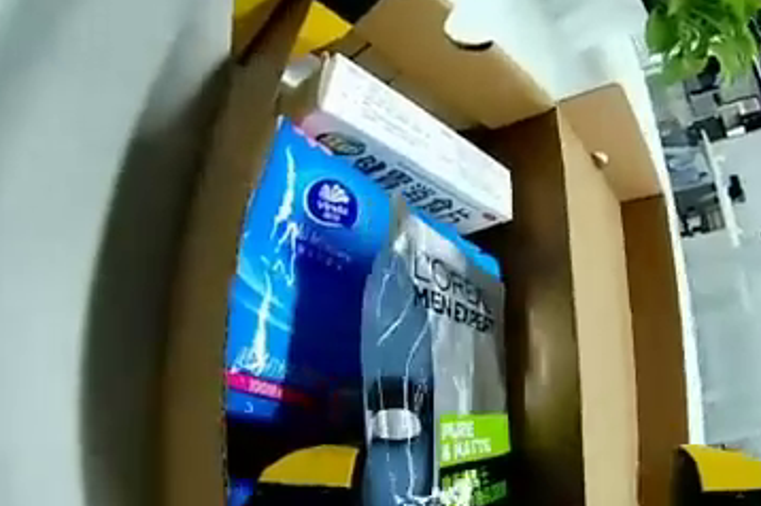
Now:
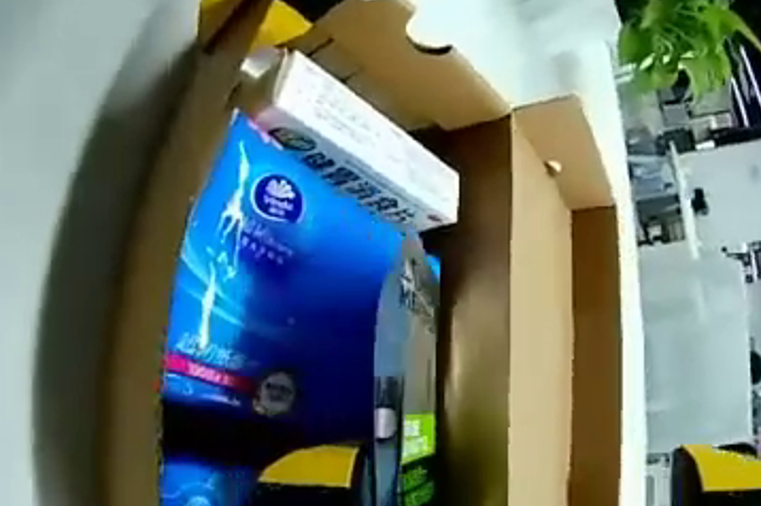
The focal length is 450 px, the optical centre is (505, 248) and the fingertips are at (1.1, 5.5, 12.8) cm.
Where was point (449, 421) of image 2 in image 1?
[523, 421]
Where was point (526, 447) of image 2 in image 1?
[597, 444]
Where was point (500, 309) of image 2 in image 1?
[561, 305]
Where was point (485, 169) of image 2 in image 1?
[536, 164]
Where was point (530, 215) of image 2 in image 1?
[582, 208]
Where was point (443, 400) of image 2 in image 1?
[515, 401]
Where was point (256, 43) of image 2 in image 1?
[295, 49]
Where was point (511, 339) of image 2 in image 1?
[577, 335]
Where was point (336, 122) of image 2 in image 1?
[386, 123]
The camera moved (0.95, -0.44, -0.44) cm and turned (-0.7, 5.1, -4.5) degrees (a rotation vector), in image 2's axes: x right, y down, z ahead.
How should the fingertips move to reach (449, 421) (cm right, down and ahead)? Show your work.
Same point in image 1: (523, 421)
Lens distortion: too large to triangulate
Depth ≈ 20.1 cm
Right of the camera ≈ -2.7 cm
Down from the camera ≈ 8.2 cm
From the fingertips = (right, down, depth) − fingertips = (-2.7, 8.2, 20.1) − (1.1, 5.5, 12.8) = (-3.8, 2.7, 7.3) cm
Between the fingers? no
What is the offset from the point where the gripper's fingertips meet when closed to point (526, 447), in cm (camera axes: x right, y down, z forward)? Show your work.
Same point in image 1: (597, 444)
Lens distortion: too large to triangulate
Depth ≈ 21.5 cm
Right of the camera ≈ 1.0 cm
Down from the camera ≈ 10.2 cm
From the fingertips = (right, down, depth) − fingertips = (1.0, 10.2, 21.5) − (1.1, 5.5, 12.8) = (-0.1, 4.7, 8.7) cm
Between the fingers? no
